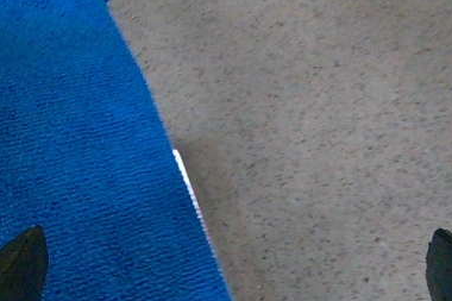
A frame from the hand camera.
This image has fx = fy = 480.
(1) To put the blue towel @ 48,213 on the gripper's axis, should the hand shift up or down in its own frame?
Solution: down
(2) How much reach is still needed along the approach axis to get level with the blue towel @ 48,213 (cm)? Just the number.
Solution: 6.8
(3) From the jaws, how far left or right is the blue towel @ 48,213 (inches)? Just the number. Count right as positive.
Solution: -2.5
